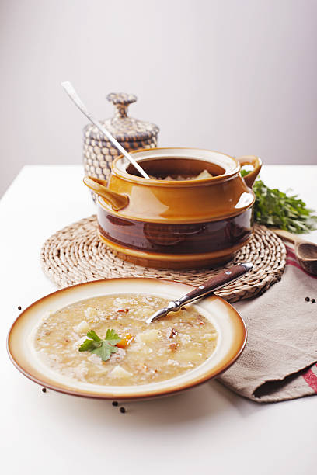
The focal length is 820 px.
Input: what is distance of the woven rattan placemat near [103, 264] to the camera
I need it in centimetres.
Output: 119.4
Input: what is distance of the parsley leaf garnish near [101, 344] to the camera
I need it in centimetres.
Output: 92.1
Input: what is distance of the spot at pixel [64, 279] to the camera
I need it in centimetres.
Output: 113.8
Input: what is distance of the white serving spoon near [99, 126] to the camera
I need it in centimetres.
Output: 129.5
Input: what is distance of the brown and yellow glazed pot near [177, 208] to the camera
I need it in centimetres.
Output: 112.7
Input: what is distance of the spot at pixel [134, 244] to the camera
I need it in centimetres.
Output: 115.9
